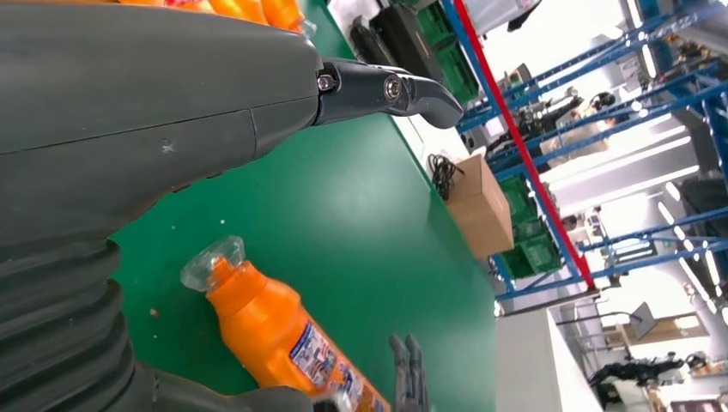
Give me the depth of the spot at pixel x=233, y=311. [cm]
30.4cm
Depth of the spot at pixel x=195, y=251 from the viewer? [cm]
34.3cm
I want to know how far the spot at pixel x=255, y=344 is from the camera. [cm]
30.5cm
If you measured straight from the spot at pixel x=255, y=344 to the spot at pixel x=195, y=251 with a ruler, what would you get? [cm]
10.6cm
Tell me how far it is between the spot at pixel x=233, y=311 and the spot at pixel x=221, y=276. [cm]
3.0cm
